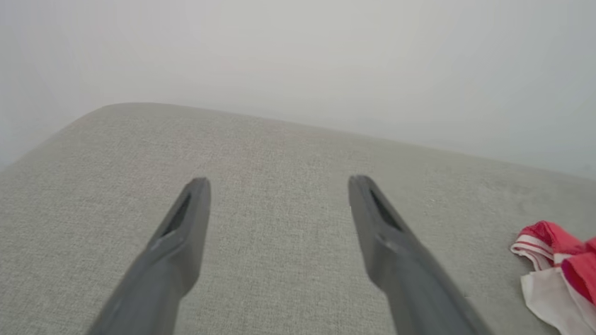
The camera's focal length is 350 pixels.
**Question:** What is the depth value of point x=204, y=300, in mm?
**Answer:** approximately 239 mm

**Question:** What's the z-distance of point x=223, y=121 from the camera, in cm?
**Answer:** approximately 46.7 cm

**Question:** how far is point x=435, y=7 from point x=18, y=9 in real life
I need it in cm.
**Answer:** approximately 76.2 cm

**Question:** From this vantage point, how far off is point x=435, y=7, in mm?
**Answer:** approximately 565 mm

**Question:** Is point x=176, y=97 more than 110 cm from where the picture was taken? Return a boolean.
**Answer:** false

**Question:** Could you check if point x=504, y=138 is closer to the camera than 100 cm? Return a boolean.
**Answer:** true

